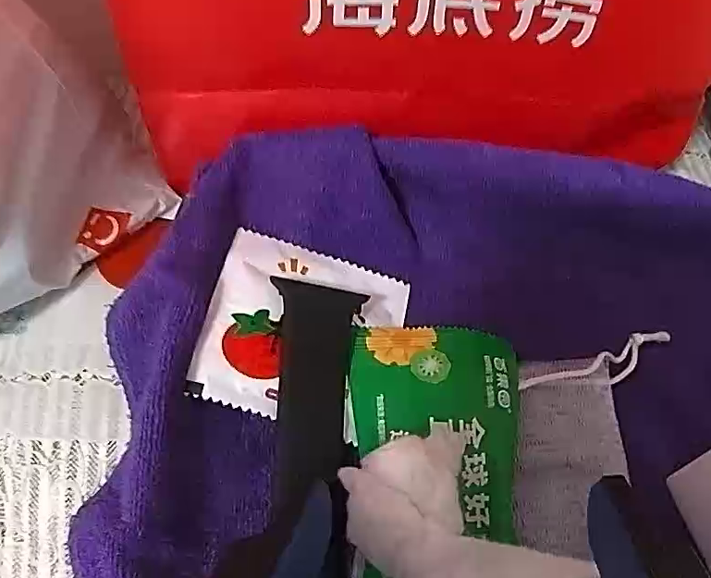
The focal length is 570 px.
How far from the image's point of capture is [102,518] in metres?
0.129

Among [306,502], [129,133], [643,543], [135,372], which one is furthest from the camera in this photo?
[129,133]

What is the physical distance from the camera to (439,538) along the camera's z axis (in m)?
0.125

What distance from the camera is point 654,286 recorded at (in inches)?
7.91

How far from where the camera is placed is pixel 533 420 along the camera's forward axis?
6.54 inches

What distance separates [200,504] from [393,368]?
71 mm

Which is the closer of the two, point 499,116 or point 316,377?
point 316,377

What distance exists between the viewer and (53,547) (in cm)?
15.7

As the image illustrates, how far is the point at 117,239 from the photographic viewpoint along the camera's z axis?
218 mm

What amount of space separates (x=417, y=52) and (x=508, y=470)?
0.445 feet

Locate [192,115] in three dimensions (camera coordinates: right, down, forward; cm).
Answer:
(-6.2, -6.5, 20.1)

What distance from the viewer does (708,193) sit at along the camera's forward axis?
192mm

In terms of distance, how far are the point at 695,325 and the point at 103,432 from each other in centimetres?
22.3

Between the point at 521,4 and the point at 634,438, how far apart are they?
14.8 cm

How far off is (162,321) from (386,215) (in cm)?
8.6

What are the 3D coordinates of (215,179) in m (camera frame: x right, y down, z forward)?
(-0.048, -0.037, 0.189)

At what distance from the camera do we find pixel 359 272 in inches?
7.80

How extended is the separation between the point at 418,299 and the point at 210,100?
105 millimetres

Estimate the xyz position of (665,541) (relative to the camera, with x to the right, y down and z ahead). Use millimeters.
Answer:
(50, 41, 76)

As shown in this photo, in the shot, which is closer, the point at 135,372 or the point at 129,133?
the point at 135,372

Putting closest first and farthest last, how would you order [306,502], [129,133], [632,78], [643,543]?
1. [643,543]
2. [306,502]
3. [632,78]
4. [129,133]

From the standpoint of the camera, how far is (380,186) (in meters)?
0.198

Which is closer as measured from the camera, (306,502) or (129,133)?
(306,502)
